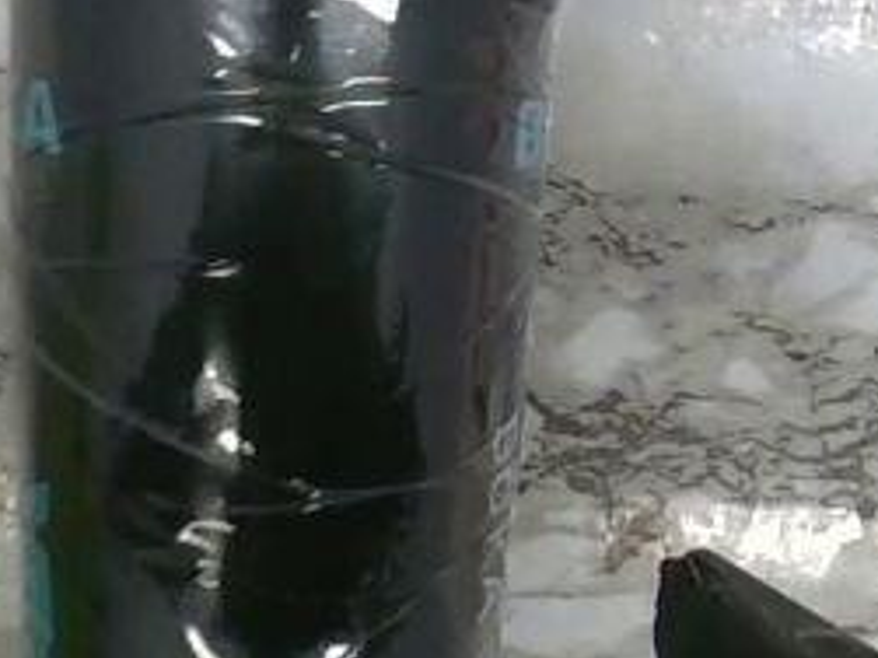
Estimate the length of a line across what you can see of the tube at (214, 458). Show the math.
Actual size ≈ 6.1 cm
Edge pixels: (26, 458), (515, 458)
Apparent size = 515 - 26 = 489 px
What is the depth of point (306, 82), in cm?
14.3
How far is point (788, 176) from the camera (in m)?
0.21
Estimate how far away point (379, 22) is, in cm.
14.1
